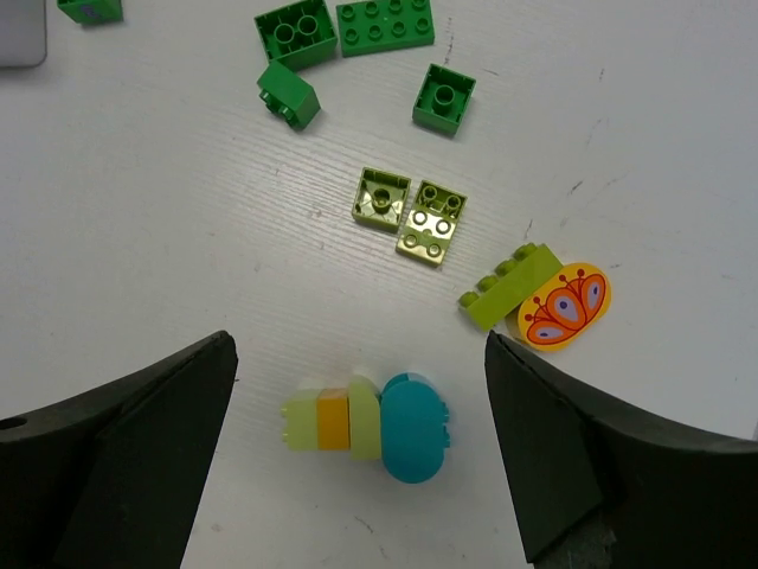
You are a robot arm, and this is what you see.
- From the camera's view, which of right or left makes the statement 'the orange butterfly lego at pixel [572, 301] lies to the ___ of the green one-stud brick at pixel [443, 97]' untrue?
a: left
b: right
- a
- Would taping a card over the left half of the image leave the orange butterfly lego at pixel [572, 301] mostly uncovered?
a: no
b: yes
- b
